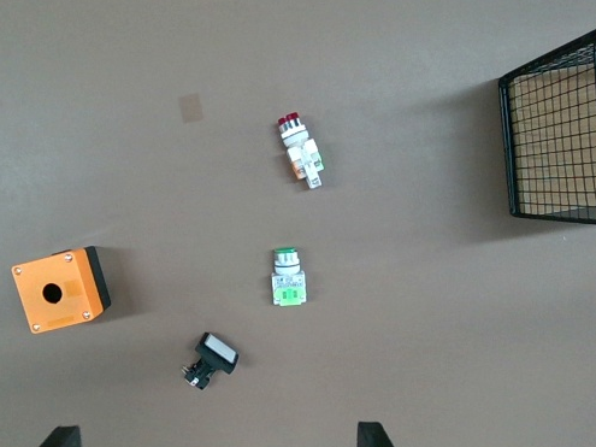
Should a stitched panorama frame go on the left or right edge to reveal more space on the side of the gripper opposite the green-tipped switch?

Left

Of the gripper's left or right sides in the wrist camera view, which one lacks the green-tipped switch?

Left

